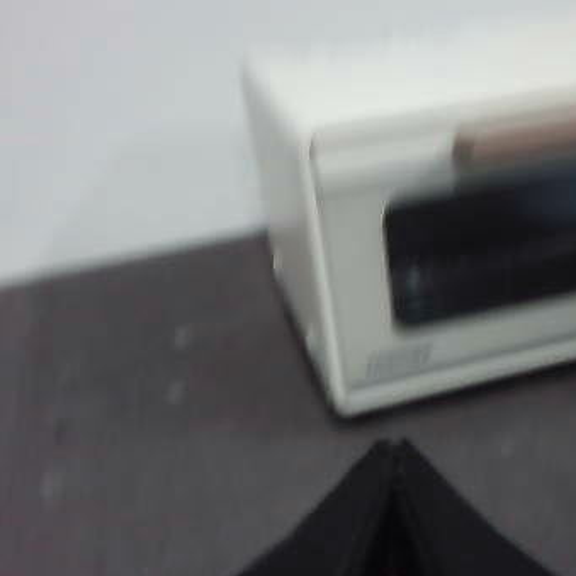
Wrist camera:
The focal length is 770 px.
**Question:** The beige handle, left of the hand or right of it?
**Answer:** right

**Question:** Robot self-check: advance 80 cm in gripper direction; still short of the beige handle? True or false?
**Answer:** false

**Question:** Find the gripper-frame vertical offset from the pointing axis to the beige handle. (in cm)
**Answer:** up 1.3 cm

